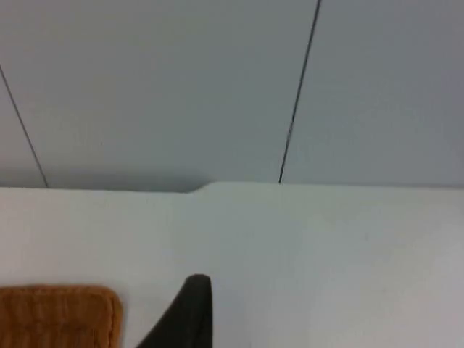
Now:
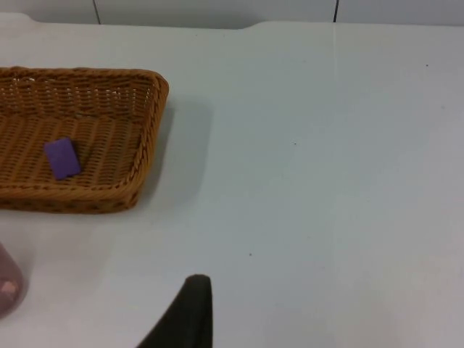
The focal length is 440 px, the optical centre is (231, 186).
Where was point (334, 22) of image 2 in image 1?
[280, 182]
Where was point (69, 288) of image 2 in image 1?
out of view
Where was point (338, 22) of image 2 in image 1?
[284, 183]
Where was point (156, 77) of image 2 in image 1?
[110, 298]
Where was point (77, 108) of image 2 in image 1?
[27, 320]
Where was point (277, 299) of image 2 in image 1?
out of view
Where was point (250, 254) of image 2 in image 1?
out of view
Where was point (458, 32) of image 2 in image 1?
[393, 193]
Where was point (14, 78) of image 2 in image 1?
out of view
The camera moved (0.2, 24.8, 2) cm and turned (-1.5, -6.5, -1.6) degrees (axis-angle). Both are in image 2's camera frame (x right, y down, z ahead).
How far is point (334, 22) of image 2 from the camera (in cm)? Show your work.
Match in image 1: (280, 182)
Lens distortion: small
With the camera's turn undone = (280, 182) rotated by (1.5, 6.5, 1.6) degrees = (332, 172)
Parallax in y = 172 - 22 = 150 px
Pixels from centre = 172 - 186 = -14 px
Depth = (focal length * move down - pixels from centre * move ahead) / parallax = (440 * 24.8 - (-14) * 2) / 150 = (10912 - (-28)) / 150 = 10940 / 150 = 72.9 cm
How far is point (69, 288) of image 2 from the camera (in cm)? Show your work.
Match in image 1: out of view, so can't triangulate
Estimated depth: about 42.5 cm
